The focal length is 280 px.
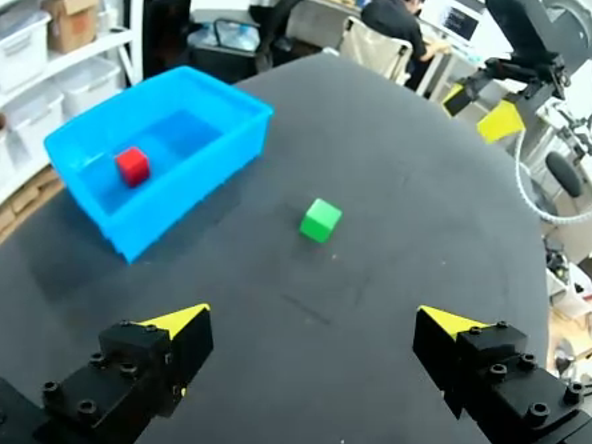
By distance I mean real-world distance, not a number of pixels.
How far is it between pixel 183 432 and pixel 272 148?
0.347m

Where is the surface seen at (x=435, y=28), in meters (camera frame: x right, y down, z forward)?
(1.351, -1.898, 2.035)

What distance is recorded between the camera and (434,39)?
184.7 centimetres

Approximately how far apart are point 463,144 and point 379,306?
0.492 metres

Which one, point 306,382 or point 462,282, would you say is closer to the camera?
point 306,382

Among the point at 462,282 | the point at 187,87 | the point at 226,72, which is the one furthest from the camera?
the point at 226,72

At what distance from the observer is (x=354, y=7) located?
1.899 metres

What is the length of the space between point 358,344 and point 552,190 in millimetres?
2636

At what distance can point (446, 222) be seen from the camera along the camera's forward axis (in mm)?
371

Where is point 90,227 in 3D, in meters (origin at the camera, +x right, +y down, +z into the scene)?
(-0.219, 0.009, 0.240)

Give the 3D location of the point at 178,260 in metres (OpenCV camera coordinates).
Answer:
(-0.112, 0.037, 0.249)

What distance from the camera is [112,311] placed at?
201 millimetres

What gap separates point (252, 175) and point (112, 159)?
185mm

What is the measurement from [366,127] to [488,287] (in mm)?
339

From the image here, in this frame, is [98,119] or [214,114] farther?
[214,114]

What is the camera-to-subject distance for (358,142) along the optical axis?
1.442 feet

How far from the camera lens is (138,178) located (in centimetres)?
27.6

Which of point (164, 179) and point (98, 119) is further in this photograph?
point (98, 119)

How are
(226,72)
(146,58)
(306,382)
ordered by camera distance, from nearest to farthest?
(306,382), (226,72), (146,58)

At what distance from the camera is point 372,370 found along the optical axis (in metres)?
0.226

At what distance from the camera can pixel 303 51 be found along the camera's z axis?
6.853ft

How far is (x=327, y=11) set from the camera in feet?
7.689

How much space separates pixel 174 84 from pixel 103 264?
0.257 meters
